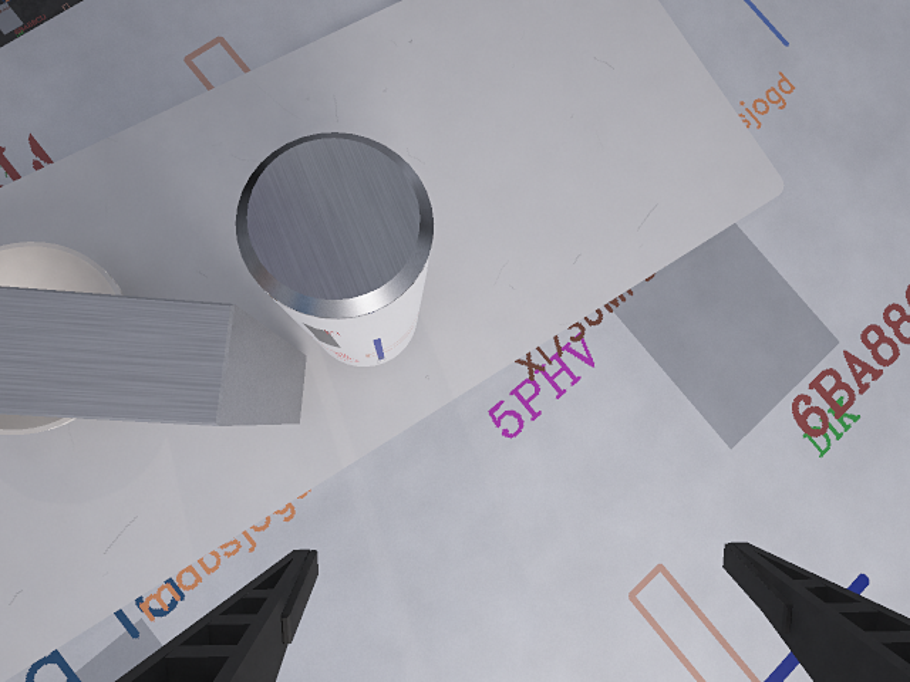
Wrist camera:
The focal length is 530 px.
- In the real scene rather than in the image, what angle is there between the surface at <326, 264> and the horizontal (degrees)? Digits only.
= 0
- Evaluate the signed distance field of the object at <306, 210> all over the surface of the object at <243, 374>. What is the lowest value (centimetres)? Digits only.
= 0.9
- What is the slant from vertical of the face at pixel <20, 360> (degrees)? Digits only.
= 90
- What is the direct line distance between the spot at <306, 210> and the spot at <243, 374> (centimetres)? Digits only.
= 5.6
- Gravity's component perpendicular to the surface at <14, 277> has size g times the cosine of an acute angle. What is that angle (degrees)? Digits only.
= 54
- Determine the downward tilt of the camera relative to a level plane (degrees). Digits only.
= 79
